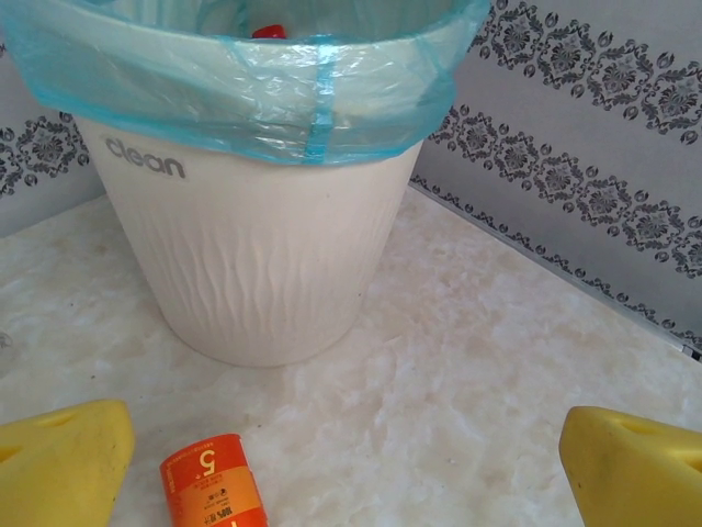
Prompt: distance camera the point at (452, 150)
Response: Around 62.4cm

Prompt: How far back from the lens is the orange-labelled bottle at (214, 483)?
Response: Around 27.6cm

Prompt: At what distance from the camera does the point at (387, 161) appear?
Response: Around 24.5cm

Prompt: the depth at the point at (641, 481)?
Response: Around 7.1cm

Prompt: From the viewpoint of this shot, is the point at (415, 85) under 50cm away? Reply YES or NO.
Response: YES

